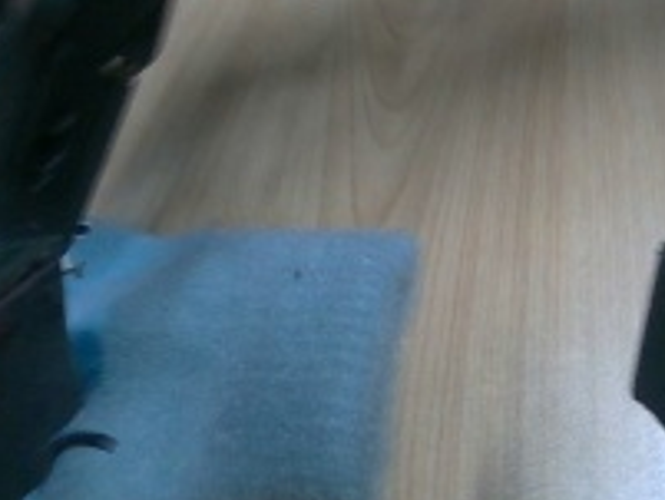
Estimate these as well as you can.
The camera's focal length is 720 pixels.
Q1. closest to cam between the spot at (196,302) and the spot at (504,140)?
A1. the spot at (196,302)

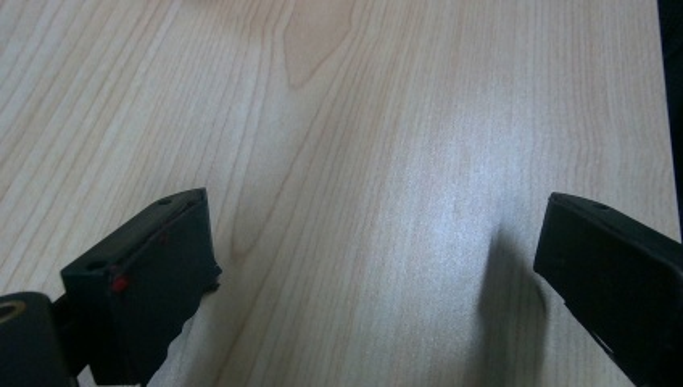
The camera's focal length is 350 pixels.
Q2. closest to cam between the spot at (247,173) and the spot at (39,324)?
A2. the spot at (39,324)

